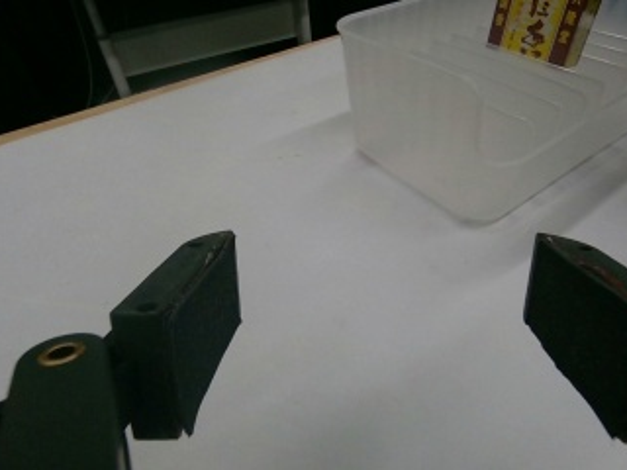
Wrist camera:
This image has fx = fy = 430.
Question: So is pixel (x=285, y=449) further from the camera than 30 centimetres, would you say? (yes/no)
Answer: no

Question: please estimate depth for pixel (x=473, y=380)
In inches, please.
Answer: Looks like 7.4 inches.

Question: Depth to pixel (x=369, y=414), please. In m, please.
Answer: The camera is 0.181 metres from pixel (x=369, y=414).

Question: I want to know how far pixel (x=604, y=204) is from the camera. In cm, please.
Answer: About 26.2 centimetres.

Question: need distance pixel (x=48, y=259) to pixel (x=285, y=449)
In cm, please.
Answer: My estimate is 19.2 centimetres.

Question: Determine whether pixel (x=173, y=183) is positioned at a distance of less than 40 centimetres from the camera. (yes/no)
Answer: yes

